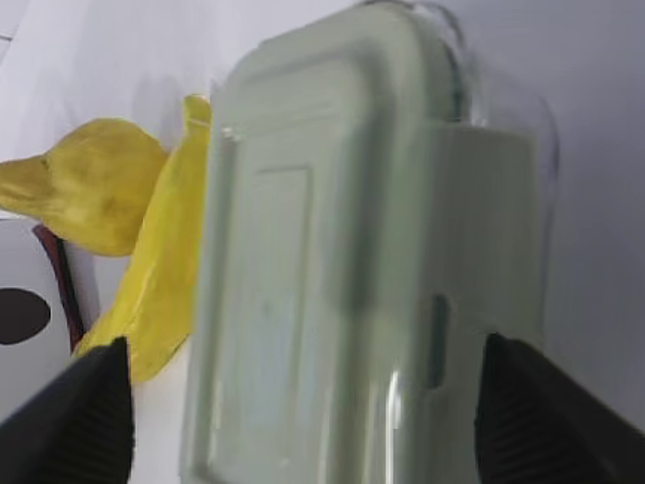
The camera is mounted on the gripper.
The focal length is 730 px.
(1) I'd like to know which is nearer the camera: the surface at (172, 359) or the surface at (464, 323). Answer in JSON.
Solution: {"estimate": "surface at (464, 323)"}
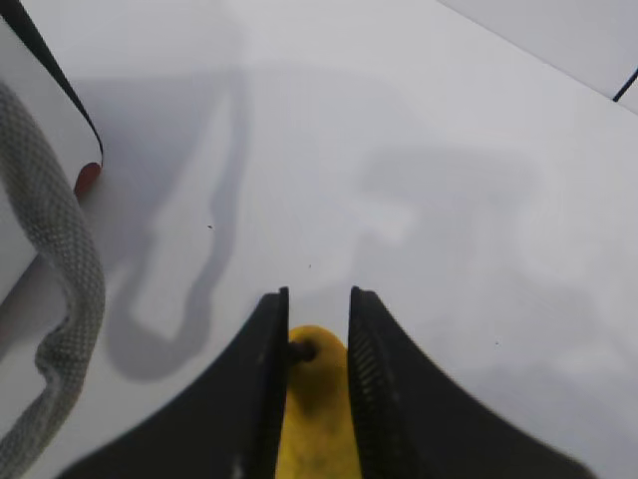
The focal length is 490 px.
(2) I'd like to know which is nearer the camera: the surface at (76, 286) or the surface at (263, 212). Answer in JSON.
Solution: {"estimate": "surface at (76, 286)"}
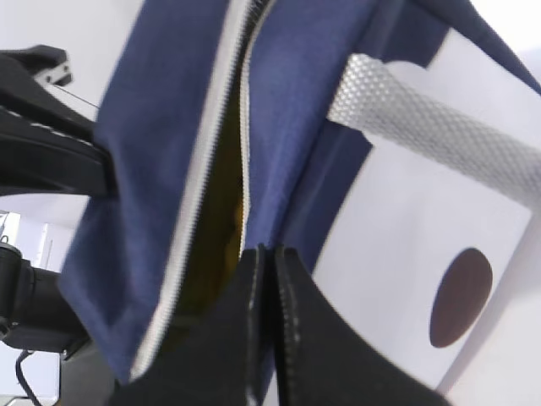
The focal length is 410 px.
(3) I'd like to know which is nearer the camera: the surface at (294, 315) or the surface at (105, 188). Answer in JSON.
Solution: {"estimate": "surface at (294, 315)"}
